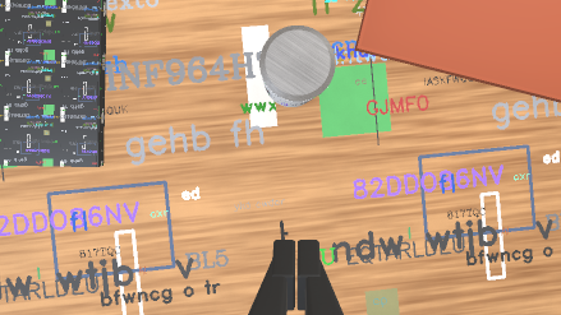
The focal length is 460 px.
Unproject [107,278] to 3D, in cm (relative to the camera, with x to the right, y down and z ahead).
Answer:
(-16.6, 11.6, 45.9)

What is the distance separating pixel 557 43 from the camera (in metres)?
0.442

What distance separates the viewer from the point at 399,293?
1.518ft

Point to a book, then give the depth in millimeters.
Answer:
[15, 42], 426 millimeters

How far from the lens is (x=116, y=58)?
0.442 metres

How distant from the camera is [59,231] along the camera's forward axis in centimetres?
45.5

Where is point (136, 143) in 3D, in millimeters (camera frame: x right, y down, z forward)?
(-139, -14, 449)

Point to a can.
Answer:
(297, 65)

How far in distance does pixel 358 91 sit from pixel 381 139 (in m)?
0.053

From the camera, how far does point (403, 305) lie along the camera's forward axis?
18.26 inches

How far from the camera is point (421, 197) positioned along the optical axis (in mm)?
456

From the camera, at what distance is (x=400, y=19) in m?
0.439

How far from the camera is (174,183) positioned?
452 mm
